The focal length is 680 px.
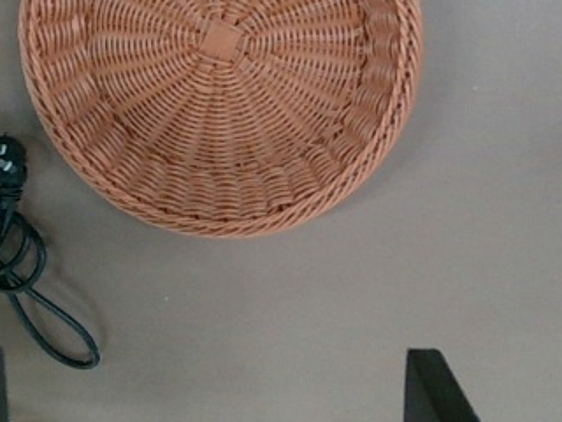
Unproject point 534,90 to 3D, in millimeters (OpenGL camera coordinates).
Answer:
(199, 95, -532)

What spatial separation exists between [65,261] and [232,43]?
0.251 meters

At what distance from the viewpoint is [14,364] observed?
65.3 centimetres

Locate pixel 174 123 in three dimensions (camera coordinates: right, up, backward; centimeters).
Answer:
(-8.6, 7.1, -54.4)

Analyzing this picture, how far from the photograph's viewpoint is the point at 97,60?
53.1 centimetres

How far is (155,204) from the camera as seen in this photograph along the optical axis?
534 mm

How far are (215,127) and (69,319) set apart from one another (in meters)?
0.225

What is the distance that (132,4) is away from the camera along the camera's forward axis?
51.2 cm

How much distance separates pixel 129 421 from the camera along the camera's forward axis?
2.195ft

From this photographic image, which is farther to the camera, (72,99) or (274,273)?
(274,273)

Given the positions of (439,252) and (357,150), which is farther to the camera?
(439,252)

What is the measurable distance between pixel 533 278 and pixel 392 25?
0.846ft

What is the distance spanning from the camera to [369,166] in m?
0.504

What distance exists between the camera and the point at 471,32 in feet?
1.699

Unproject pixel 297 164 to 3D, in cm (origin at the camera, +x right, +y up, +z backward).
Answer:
(1.3, 3.8, -54.3)

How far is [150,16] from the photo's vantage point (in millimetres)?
514

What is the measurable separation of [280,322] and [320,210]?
14.4 cm

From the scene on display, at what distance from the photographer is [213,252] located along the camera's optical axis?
0.599 metres

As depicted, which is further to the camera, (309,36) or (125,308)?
(125,308)

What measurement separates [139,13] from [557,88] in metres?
0.332

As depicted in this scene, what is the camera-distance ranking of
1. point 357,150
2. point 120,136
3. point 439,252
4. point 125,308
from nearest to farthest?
1. point 357,150
2. point 120,136
3. point 439,252
4. point 125,308

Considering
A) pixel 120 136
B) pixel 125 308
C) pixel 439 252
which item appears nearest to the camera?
pixel 120 136

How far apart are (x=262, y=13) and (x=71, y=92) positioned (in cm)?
16.1
